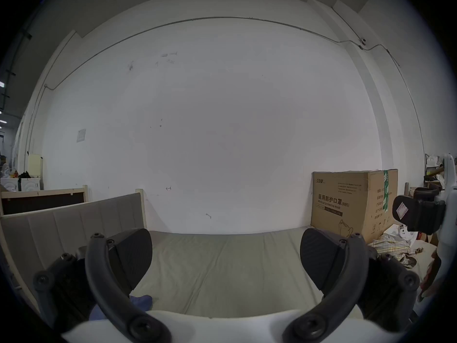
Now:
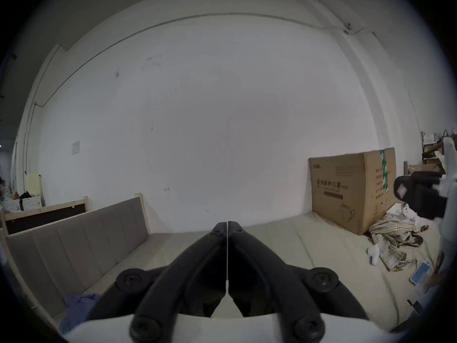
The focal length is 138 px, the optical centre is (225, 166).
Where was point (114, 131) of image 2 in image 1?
[122, 124]
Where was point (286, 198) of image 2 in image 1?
[286, 210]
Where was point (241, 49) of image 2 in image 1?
[256, 57]
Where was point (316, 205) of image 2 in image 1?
[314, 219]
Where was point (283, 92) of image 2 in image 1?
[294, 104]
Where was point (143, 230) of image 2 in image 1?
[140, 227]
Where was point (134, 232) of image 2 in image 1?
[131, 227]
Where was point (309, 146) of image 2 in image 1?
[314, 161]
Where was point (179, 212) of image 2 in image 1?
[179, 212]
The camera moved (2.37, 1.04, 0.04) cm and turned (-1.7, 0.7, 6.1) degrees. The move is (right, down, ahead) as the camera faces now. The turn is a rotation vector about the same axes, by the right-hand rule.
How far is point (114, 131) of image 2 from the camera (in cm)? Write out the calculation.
In image 1: (122, 124)
Lens distortion: too large to triangulate
Estimated depth ≈ 107.7 cm
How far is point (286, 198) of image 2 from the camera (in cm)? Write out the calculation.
In image 1: (286, 210)
Lens distortion: too large to triangulate
Estimated depth ≈ 108.6 cm
